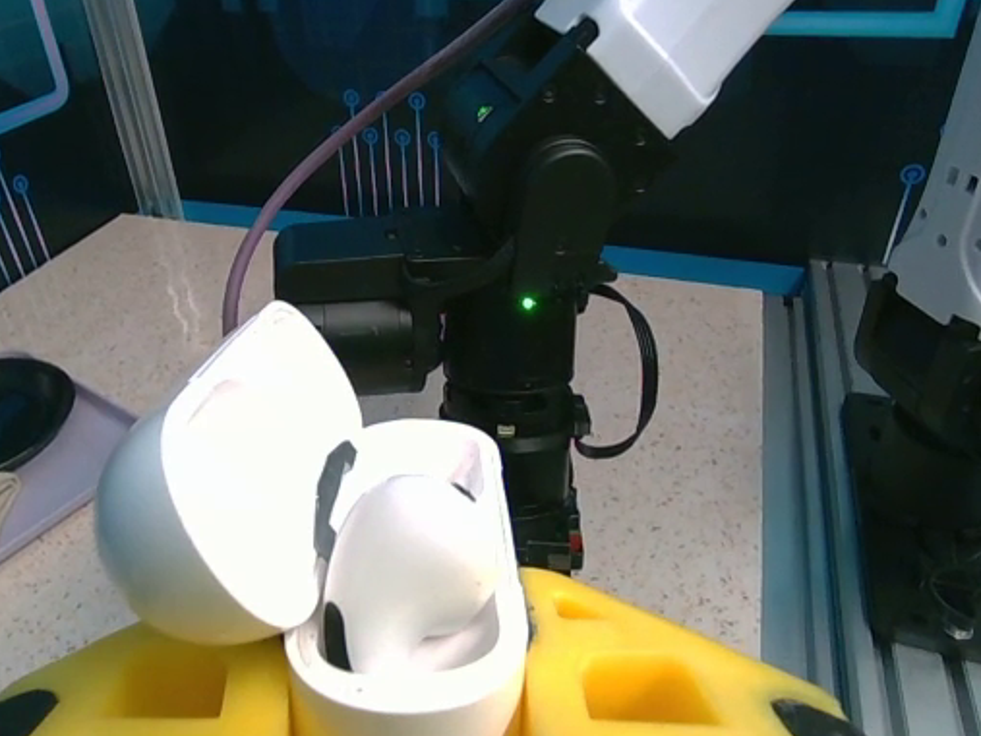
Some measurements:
Query: If the lid were pushed straight away from the white earbud at column 415, row 556, which way would it move from the camera's view, left or right?
Result: left
Query: For a narrow frame that holds only half the photo, left or right, which half should go in so the lid is included?
Result: left
